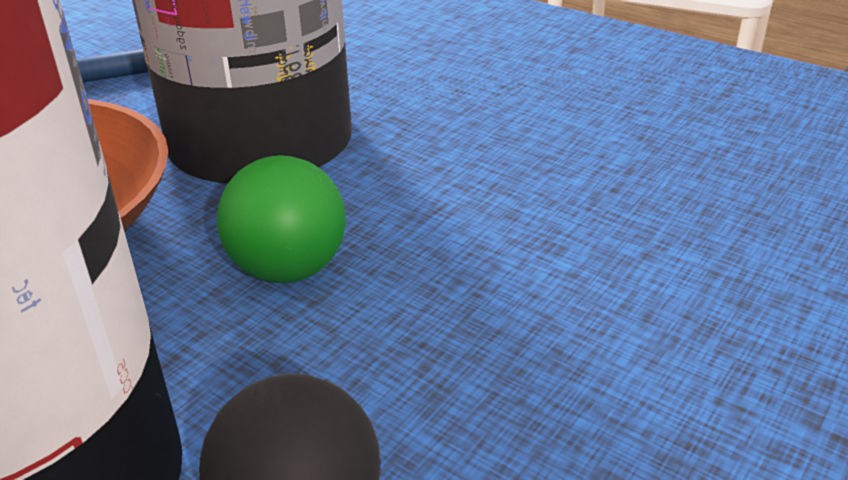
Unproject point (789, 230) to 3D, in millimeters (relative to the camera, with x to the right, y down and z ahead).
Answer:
(125, -3, 294)

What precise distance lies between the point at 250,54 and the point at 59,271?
15.7cm

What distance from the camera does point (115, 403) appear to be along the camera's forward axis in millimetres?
179

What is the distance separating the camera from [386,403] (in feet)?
0.77

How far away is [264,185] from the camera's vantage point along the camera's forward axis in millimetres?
253

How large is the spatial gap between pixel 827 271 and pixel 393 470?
157mm

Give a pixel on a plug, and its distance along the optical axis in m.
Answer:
[112,65], 0.397 m

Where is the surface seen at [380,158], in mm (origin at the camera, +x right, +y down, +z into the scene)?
(-17, -32, 339)

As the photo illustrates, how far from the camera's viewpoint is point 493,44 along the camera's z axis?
426 mm

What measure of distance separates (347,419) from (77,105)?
83 mm

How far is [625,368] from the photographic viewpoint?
243mm

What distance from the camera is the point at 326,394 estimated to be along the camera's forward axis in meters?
0.19

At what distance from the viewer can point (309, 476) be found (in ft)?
0.57

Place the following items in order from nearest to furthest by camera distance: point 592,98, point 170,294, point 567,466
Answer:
point 567,466, point 170,294, point 592,98

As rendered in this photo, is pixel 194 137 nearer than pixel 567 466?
No

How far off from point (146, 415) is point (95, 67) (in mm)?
251

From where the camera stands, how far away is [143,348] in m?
0.19

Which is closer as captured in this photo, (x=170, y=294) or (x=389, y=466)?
(x=389, y=466)
